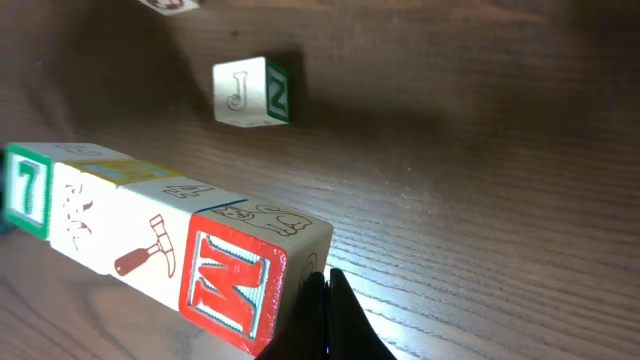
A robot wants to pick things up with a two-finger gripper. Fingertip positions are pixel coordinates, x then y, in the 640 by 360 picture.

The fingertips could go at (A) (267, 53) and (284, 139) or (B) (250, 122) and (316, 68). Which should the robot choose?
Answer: A

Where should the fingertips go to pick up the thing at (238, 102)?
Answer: [[219, 124], [307, 70]]

